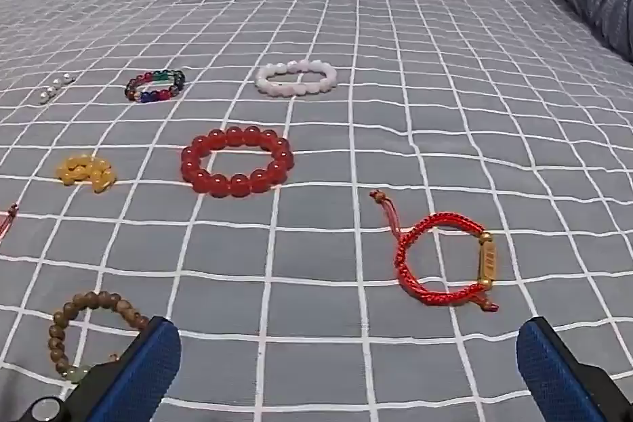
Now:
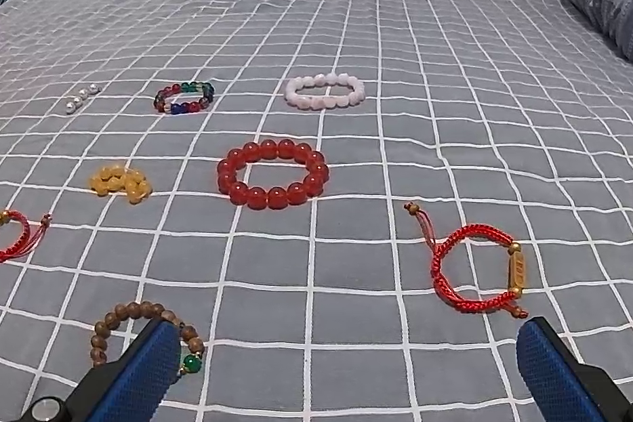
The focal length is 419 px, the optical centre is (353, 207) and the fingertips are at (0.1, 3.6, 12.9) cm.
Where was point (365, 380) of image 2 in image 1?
[322, 374]
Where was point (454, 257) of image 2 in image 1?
[420, 247]
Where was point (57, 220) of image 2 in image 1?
[24, 210]
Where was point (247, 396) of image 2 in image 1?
[198, 389]
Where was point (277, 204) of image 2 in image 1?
[239, 192]
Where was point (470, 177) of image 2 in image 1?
[441, 165]
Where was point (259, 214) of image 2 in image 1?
[221, 202]
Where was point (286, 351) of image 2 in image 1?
[240, 344]
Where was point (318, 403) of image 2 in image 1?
[271, 398]
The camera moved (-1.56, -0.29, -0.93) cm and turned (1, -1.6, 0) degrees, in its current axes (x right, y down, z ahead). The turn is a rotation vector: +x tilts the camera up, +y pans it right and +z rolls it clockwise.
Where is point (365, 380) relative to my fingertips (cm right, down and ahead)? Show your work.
Match in image 1: (322, 374)
Lens distortion: too large to triangulate
Estimated depth: about 18.9 cm
Right of the camera: about 0.6 cm
Down from the camera: about 8.3 cm
Offset = (right, down, depth) - fingertips = (0.6, 8.3, 18.9) - (0.1, 3.6, 12.9) = (0.5, 4.7, 6.0) cm
Between the fingers? no
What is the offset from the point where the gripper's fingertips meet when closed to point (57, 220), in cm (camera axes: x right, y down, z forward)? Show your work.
Match in image 1: (24, 210)
Lens distortion: too large to triangulate
Estimated depth: about 24.9 cm
Right of the camera: about -21.4 cm
Down from the camera: about 0.9 cm
Offset = (right, down, depth) - fingertips = (-21.4, 0.9, 24.9) - (0.1, 3.6, 12.9) = (-21.5, -2.7, 12.0) cm
Between the fingers? no
